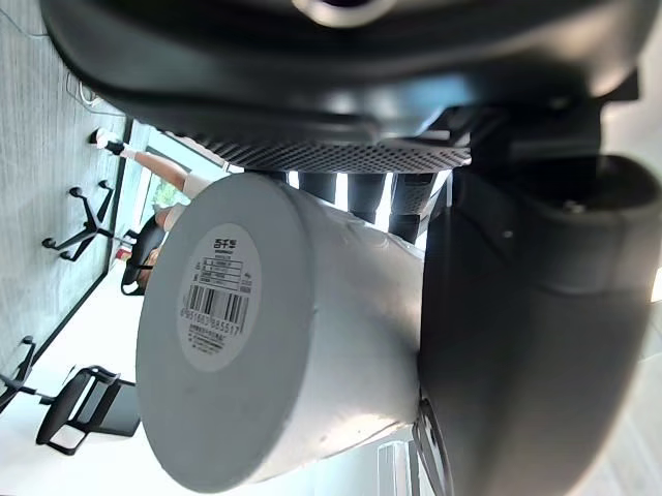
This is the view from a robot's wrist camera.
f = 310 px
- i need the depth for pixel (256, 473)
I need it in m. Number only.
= 0.050
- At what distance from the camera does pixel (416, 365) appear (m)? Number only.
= 0.069
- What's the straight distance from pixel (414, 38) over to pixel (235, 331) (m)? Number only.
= 0.055
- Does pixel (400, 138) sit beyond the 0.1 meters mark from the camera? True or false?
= False.
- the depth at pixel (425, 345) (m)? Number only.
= 0.062
